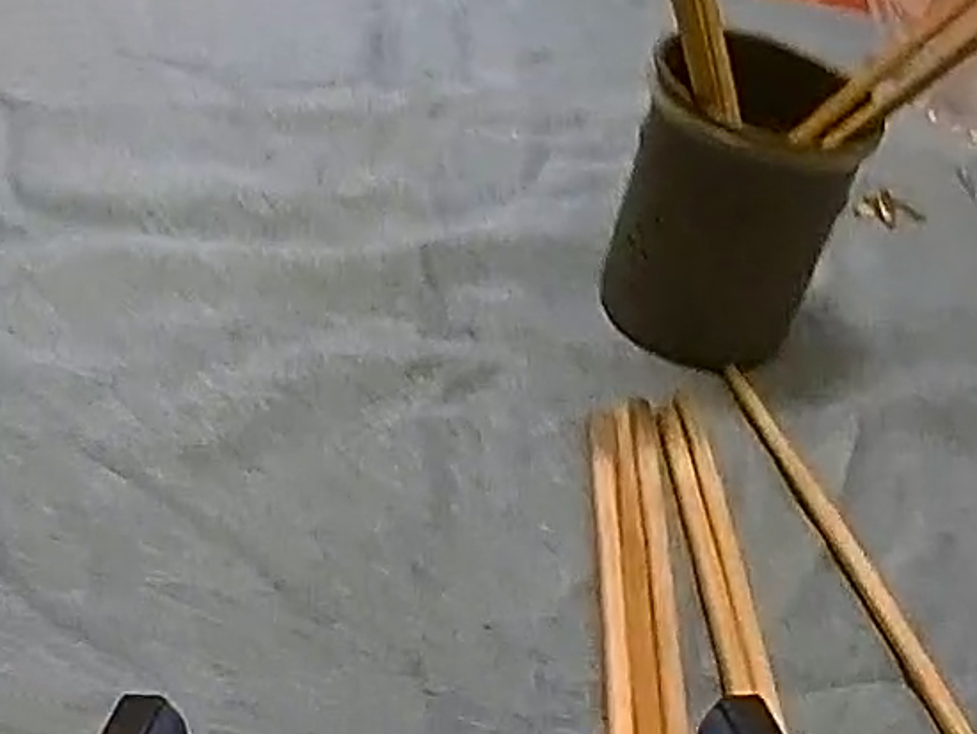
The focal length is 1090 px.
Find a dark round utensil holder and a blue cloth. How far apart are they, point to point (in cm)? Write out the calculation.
Dark round utensil holder: at (725, 217), depth ≈ 33.4 cm
Blue cloth: at (144, 322), depth ≈ 36.0 cm
Offset in the image plane ≈ 19.3 cm
Depth offset = 36.0 - 33.4 = 2.6 cm
Distance = √(offset in the image plane² + depth offset²) = √(19.3² + 2.6²) = 19.5 cm
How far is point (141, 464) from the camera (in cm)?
31.7
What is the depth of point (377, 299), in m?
0.381
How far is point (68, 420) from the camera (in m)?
0.325
